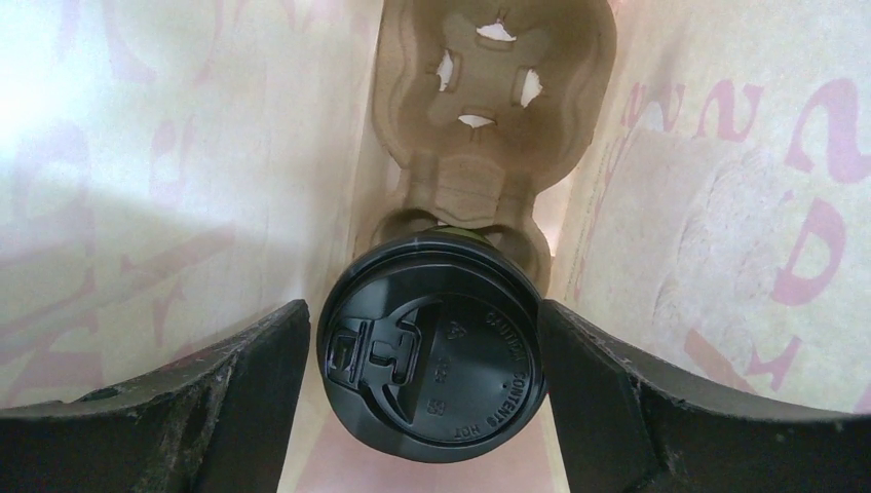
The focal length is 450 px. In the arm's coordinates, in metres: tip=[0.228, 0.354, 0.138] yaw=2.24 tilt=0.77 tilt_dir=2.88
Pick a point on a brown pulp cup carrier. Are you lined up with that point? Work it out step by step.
Brown pulp cup carrier: at (479, 169)
Where the gripper would land if lowered vertically: (423, 310)
Error right in the picture ≈ 0.066 m
Error up in the picture ≈ 0.028 m
Picture right, in the arm's axes = (cos(yaw), sin(yaw)) = (cos(2.24), sin(2.24)) = (-0.620, 0.784)
Picture up, in the arm's axes = (-sin(yaw), cos(yaw)) = (-0.784, -0.620)
Move = error right × picture right + error up × picture up = 0.066 × (-0.620, 0.784) + 0.028 × (-0.784, -0.620) = (-0.063, 0.034) m
Goal = tip + move = (0.228, 0.354) + (-0.063, 0.034) = (0.165, 0.388) m
Distance to move = √((-0.063)² + 0.034²) = 0.072 m
Lined up (within 0.02 m)? 0.072 ≥ 0.02, so no
